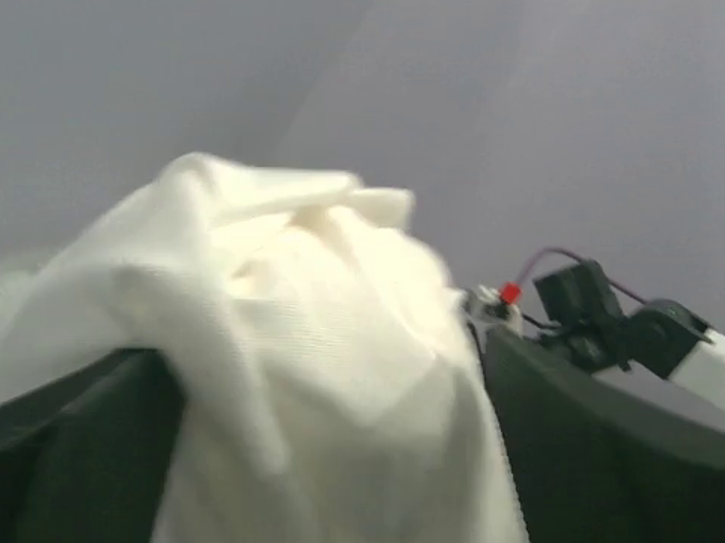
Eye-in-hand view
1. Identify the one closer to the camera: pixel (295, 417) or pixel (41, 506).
pixel (41, 506)
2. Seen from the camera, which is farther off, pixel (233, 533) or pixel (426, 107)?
pixel (426, 107)
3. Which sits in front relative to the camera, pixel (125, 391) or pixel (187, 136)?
pixel (125, 391)
